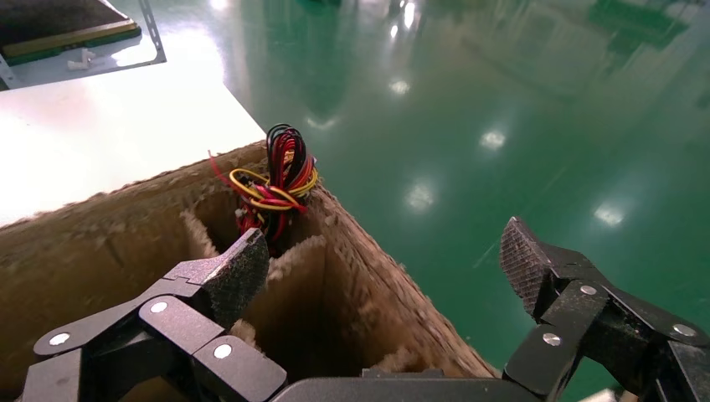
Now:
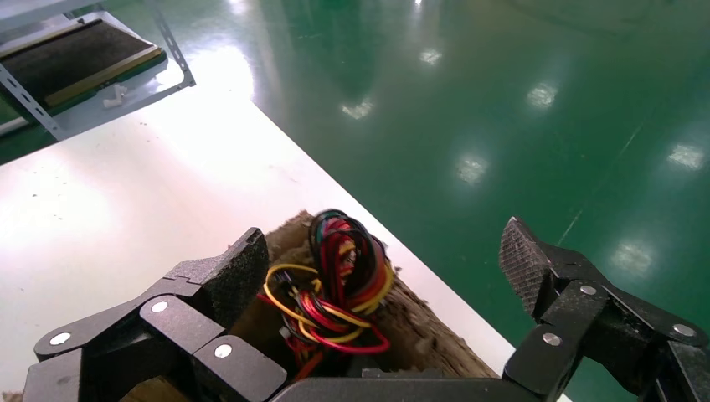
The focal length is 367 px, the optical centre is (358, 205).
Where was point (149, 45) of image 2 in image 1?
[124, 18]
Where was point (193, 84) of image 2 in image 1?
[165, 62]
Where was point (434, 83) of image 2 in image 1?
[395, 108]
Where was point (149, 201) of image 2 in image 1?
[111, 154]
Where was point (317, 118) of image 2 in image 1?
[281, 120]
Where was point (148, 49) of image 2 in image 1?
[123, 22]
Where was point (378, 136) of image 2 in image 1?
[336, 146]
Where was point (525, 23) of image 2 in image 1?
[482, 71]
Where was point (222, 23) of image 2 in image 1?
[200, 14]
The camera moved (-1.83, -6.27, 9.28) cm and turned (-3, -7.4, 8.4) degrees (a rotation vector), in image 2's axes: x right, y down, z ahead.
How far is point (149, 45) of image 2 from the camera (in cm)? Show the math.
In image 1: (124, 18)
Lens distortion: small
With the camera's turn undone = (124, 18) rotated by (3, 7.4, -8.4) degrees = (157, 40)
Disparity in x = 157 - 149 = 8 px, too small to triangulate
Depth by eye ≈ 150.3 cm
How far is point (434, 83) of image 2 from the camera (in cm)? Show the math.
In image 1: (395, 108)
Lens distortion: small
With the camera's turn undone = (395, 108) rotated by (3, 7.4, -8.4) degrees = (428, 77)
Disparity in x = 428 - 434 = -6 px, too small to triangulate
Depth by eye ≈ 194.0 cm
